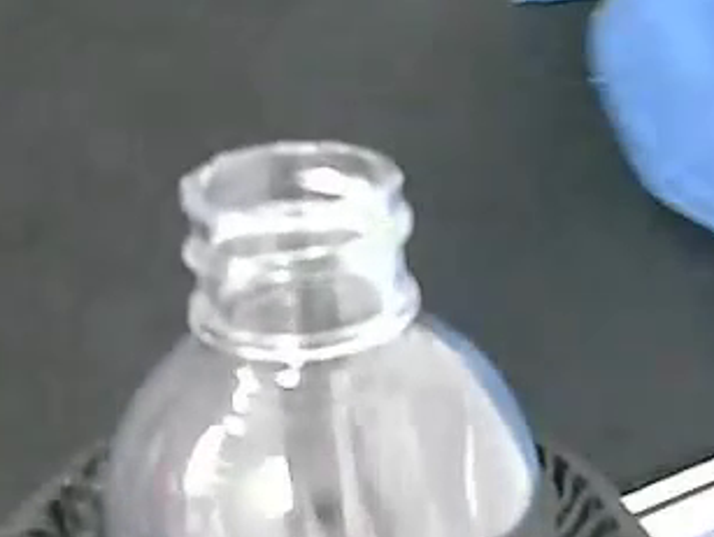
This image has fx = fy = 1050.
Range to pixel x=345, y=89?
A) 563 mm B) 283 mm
B)
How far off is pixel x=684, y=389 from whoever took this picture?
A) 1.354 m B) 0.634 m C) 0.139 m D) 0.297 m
D)
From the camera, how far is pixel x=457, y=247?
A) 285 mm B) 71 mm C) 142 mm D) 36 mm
A)
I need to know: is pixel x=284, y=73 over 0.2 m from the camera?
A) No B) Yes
B)
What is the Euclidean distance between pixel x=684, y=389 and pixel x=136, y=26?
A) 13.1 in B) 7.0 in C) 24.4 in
B)
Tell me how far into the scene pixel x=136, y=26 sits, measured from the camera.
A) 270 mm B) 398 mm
A)
